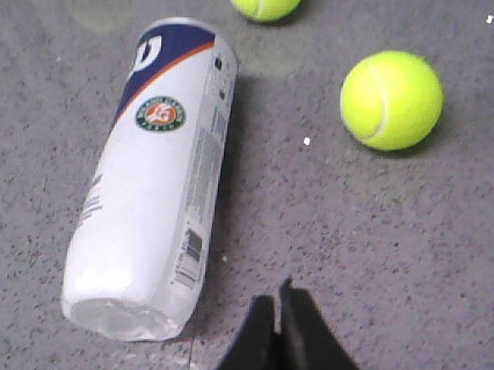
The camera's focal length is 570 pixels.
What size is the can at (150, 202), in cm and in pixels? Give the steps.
True size: about 21.3 cm
Edges: (117, 339), (196, 21)
Size in pixels = sqrt((196 - 117)^2 + (339 - 21)^2) = 328 px
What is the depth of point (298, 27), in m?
0.494
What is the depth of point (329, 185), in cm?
38.2
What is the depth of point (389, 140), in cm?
36.9
